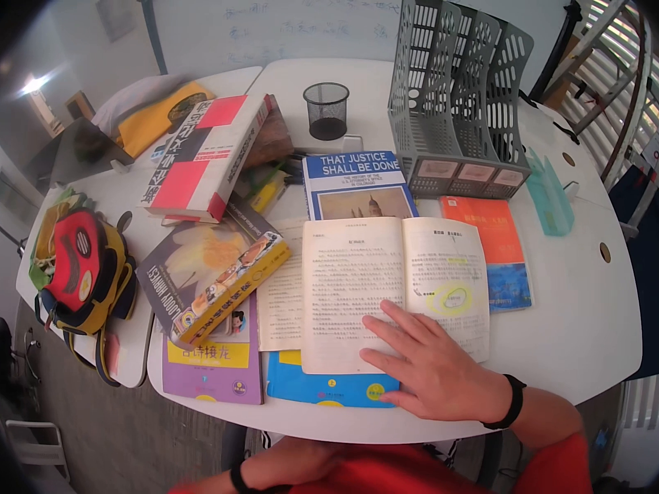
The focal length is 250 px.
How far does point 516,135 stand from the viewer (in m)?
0.362

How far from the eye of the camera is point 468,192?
0.403 metres

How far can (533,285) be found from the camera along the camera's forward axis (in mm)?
329

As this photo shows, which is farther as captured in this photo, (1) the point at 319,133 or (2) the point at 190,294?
(1) the point at 319,133

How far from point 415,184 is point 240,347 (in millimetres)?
374

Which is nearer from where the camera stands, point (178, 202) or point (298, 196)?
point (178, 202)

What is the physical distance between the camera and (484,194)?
16.03 inches

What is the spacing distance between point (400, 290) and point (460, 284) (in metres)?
0.086

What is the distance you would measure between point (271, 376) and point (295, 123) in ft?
1.619

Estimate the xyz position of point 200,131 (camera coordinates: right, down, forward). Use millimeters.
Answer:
(-241, -216, 392)

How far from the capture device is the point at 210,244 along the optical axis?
33.7cm

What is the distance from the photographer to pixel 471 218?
1.288ft

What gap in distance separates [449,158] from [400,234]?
148mm

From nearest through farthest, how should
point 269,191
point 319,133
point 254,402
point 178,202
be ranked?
1. point 254,402
2. point 178,202
3. point 269,191
4. point 319,133

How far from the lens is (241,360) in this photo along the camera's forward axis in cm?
31.4

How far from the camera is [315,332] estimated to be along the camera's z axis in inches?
12.32

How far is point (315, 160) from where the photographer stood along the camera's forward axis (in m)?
0.422

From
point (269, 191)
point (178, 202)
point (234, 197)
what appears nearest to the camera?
point (178, 202)

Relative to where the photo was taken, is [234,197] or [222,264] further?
[234,197]

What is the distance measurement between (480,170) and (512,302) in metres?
0.224

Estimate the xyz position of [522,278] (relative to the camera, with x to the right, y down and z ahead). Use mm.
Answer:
(331, 51, 338)

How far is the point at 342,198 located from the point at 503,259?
29.9 cm

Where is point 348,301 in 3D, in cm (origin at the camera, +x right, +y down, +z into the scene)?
(2.3, 6.9, 31.5)
